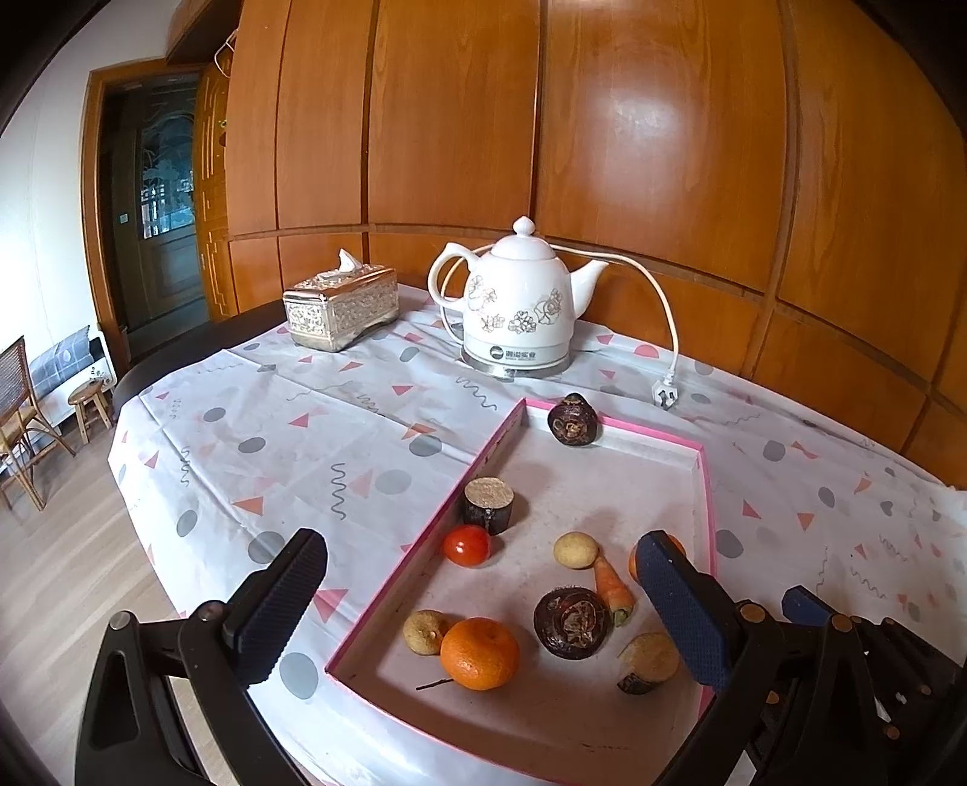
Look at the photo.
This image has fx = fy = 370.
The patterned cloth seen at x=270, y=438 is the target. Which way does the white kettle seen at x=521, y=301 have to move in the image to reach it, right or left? left
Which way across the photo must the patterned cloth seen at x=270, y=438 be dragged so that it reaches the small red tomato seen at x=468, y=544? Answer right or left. right
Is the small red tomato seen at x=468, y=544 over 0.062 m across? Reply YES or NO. NO
